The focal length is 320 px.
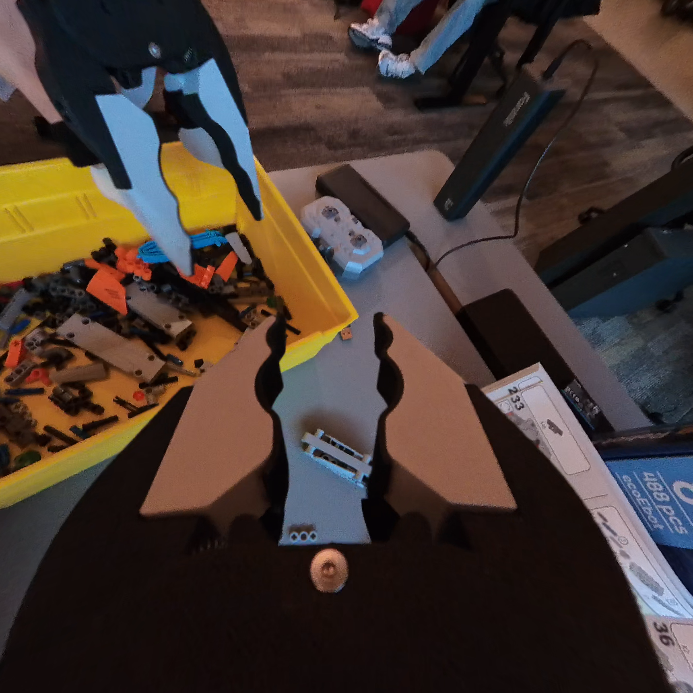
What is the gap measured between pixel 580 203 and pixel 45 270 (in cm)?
250.4

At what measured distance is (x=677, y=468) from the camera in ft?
0.700

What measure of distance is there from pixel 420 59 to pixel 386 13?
0.365 m

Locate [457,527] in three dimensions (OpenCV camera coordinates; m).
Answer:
(0.021, 0.035, 0.063)

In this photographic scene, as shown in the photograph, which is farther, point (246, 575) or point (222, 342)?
point (222, 342)

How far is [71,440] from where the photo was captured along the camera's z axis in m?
0.246

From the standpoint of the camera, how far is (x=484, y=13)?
1.740 metres

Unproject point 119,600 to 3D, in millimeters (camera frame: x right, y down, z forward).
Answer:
(-33, 37, 46)

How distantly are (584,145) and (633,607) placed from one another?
10.208ft

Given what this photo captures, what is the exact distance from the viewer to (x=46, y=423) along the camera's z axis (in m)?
0.249

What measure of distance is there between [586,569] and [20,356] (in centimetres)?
37.0

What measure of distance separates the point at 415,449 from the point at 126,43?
0.219m

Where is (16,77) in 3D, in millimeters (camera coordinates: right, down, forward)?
(-172, -140, 161)

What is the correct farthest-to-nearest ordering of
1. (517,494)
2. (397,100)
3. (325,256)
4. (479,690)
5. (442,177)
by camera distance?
(397,100) > (442,177) > (325,256) > (517,494) > (479,690)

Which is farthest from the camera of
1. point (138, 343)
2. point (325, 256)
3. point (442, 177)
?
point (442, 177)

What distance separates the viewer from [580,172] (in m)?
2.140

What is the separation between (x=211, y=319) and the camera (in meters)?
0.322

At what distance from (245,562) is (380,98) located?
7.572 ft

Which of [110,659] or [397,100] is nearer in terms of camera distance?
[110,659]

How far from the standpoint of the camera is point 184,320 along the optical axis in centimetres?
29.8

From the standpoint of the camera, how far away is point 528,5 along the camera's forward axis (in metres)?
1.858

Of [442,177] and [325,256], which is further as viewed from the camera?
[442,177]

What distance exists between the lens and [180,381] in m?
0.290
